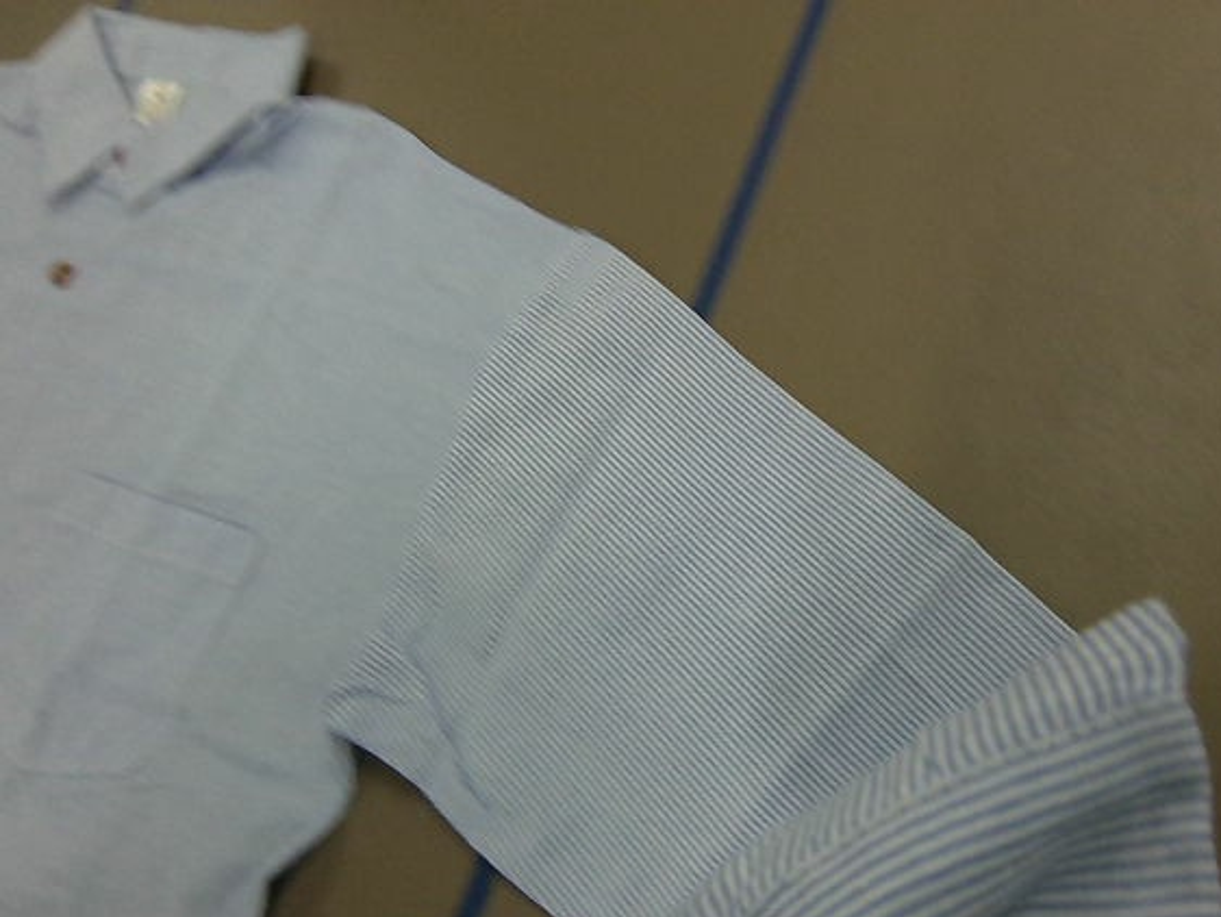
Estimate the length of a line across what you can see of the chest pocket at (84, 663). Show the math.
Actual span ~ 11.7 cm
Opposite edges: (36, 770), (159, 499)
Apparent span = sqrt((159 - 36)**2 + (770 - 499)**2) = 298 px
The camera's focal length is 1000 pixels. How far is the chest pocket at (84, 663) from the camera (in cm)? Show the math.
Distance = focal length * actual span / apparent span = 1000 * 11.7 / 298 = 39.3 cm
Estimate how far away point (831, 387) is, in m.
0.374
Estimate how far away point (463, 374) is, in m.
0.403
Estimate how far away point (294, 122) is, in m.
0.490
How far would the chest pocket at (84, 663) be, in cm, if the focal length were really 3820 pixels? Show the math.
Distance = focal length * actual span / apparent span = 3820 * 11.7 / 298 = 150.0 cm
